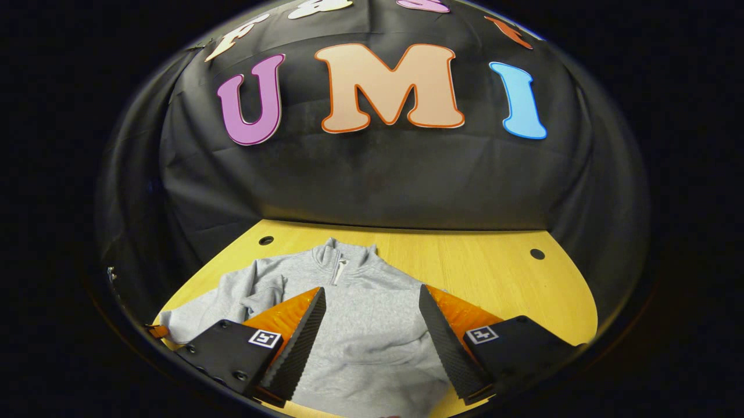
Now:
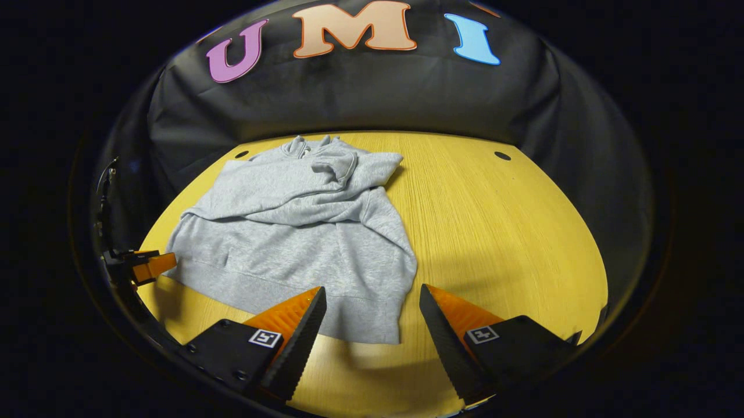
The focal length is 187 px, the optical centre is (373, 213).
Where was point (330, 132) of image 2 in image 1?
[363, 230]
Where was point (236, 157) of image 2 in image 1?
[260, 242]
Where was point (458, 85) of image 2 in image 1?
[503, 177]
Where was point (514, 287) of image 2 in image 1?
out of view
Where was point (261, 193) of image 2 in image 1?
hidden
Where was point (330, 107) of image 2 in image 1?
[365, 203]
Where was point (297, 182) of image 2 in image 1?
[340, 325]
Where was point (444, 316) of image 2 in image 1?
on the gripper
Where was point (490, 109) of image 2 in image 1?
[530, 199]
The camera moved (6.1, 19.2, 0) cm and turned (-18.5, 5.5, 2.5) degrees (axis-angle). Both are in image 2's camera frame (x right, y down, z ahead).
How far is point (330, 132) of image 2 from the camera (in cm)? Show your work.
Match in image 1: (363, 230)
Lens distortion: too large to triangulate
Depth by eye ~ 61.3 cm
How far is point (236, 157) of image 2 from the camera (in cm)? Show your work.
Match in image 1: (260, 242)
Lens distortion: too large to triangulate
Depth by eye ~ 54.4 cm
